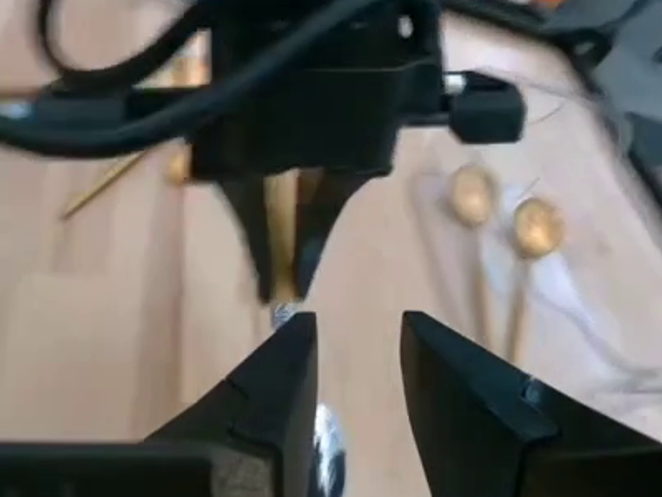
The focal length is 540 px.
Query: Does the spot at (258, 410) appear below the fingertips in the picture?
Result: Yep.
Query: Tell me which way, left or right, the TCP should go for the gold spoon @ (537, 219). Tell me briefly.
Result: My answer: right.
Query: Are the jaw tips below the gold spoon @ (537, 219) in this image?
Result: Yep.
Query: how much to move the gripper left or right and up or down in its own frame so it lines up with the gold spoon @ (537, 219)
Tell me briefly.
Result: Move the gripper 7.6 inches right and 3.8 inches down.
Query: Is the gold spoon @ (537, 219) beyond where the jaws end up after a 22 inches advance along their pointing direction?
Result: nope
